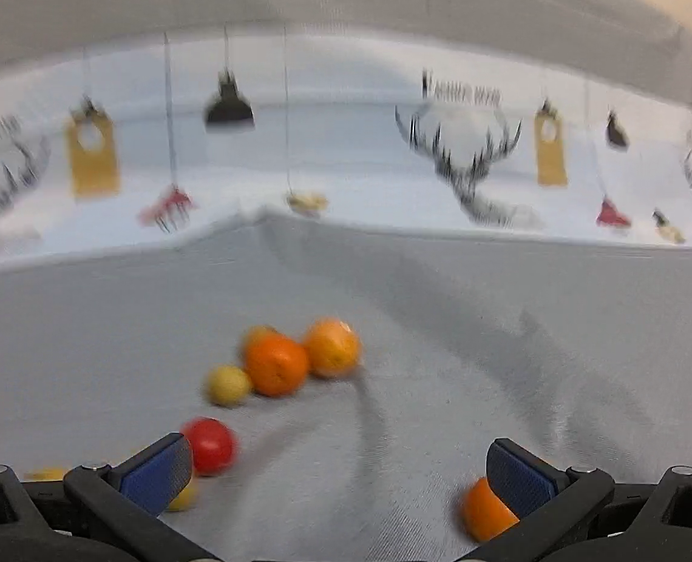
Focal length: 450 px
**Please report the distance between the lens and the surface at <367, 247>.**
394 mm

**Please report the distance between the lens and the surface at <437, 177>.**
563 mm

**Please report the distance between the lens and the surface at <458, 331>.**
315 mm

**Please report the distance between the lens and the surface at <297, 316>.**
321 mm

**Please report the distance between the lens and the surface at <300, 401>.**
258 mm

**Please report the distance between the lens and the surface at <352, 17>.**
479 mm

